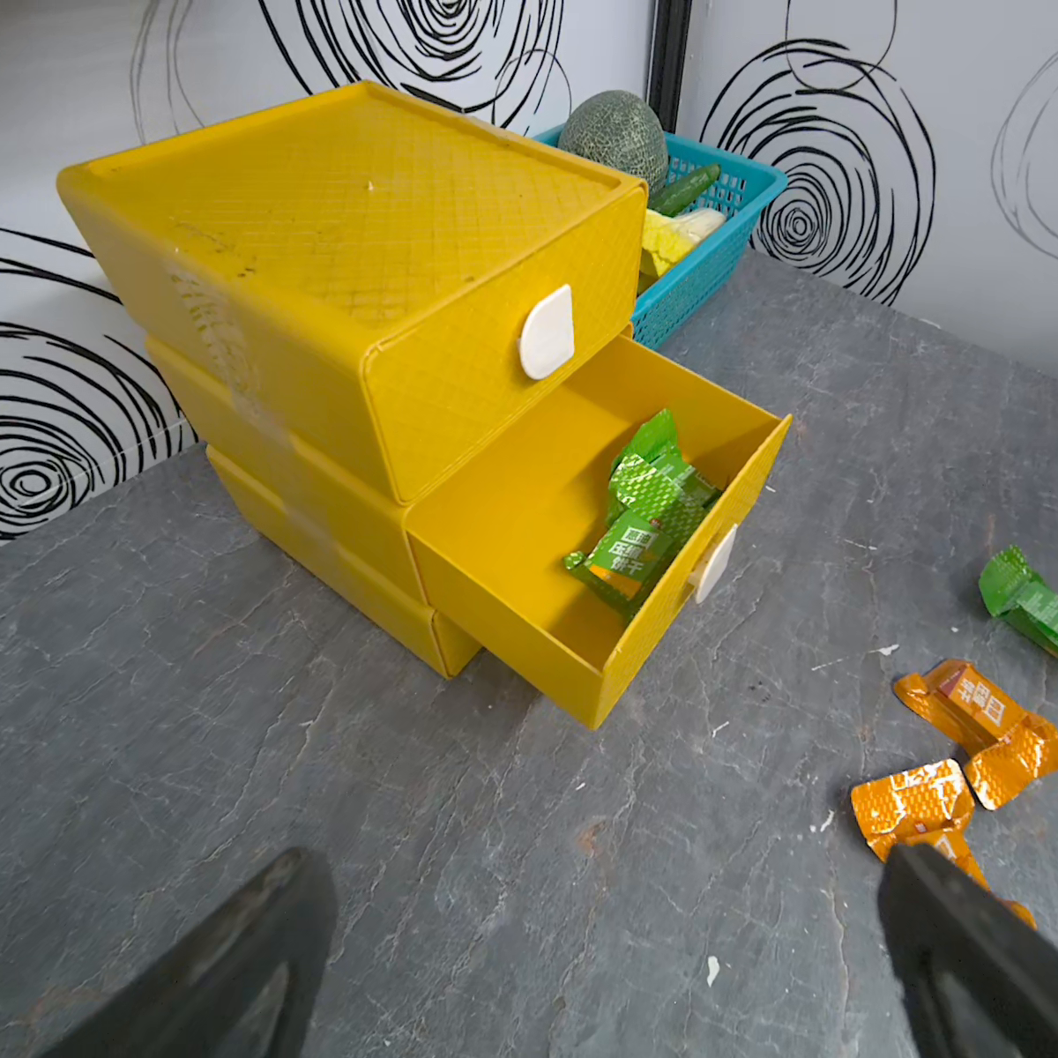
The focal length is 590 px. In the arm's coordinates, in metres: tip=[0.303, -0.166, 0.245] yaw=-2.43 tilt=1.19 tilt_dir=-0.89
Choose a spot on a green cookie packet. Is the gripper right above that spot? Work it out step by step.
Green cookie packet: pixel (1017, 597)
Going straight down, the gripper lands at: (570, 1012)
Gap right in the image ≈ 0.308 m
Gap up in the image ≈ 0.219 m
Image right, in the arm's axes = (cos(yaw), sin(yaw)) = (cos(-2.43), sin(-2.43)) = (-0.757, -0.653)
Image up, in the arm's axes = (-sin(yaw), cos(yaw)) = (0.653, -0.757)
Move = gap right × image right + gap up × image up = 0.308 × (-0.757, -0.653) + 0.219 × (0.653, -0.757) = (-0.090, -0.367) m
Goal = tip + move = (0.303, -0.166) + (-0.090, -0.367) = (0.213, -0.533) m
Distance to move = √((-0.090)² + (-0.367)²) = 0.378 m
Lined up (within 0.02 m)? 0.378 ≥ 0.02, so no
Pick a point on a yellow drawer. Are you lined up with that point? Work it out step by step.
Yellow drawer: pixel (341, 240)
Going straight down, the gripper lands at: (570, 1012)
Gap right in the image ≈ -0.111 m
Gap up in the image ≈ 0.231 m
Image right, in the arm's axes = (cos(yaw), sin(yaw)) = (cos(-2.43), sin(-2.43)) = (-0.757, -0.653)
Image up, in the arm's axes = (-sin(yaw), cos(yaw)) = (0.653, -0.757)
Move = gap right × image right + gap up × image up = -0.111 × (-0.757, -0.653) + 0.231 × (0.653, -0.757) = (0.235, -0.102) m
Goal = tip + move = (0.303, -0.166) + (0.235, -0.102) = (0.538, -0.268) m
Distance to move = √(0.235² + (-0.102)²) = 0.256 m
Lined up (within 0.02 m)? 0.256 ≥ 0.02, so no
